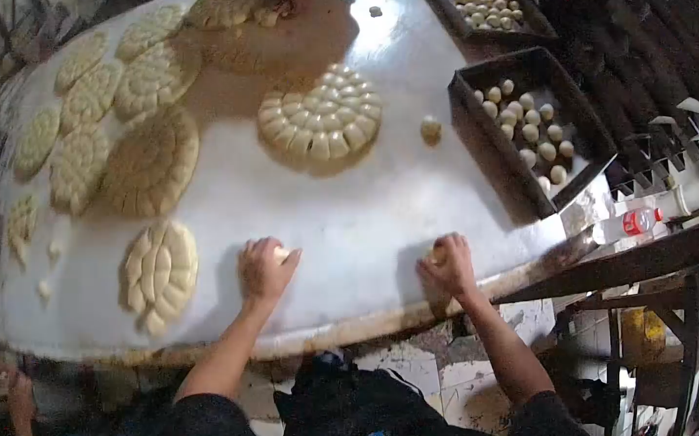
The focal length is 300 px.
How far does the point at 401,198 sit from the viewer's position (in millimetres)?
584

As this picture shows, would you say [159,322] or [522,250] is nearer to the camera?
[159,322]

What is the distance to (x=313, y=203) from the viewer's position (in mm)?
564

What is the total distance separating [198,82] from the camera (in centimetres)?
60.8

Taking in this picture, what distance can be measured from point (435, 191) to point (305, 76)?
1.270ft

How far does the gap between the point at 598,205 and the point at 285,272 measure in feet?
2.756

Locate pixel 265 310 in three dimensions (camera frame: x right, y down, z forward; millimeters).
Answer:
(-141, 154, 468)

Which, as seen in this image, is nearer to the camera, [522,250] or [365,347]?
[522,250]

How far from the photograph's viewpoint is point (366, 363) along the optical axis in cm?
129.9

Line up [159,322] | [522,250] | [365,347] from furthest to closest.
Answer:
[365,347] > [522,250] > [159,322]

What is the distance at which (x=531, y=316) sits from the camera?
1.400m

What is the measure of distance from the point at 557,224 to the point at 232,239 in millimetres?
746

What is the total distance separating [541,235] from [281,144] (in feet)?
1.986

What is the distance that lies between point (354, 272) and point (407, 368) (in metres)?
1.025

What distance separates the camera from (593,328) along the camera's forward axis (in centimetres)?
136.1

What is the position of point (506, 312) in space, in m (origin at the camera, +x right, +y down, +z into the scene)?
(0.856, 0.533, 1.430)

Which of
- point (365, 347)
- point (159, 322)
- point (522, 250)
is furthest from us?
point (365, 347)

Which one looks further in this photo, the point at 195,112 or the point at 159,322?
the point at 195,112

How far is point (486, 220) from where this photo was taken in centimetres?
59.0

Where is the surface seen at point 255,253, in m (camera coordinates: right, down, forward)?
(-0.163, 0.062, 0.499)

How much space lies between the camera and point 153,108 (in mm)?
576

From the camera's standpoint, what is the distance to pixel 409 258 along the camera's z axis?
1.819ft

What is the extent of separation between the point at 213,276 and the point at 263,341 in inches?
5.97
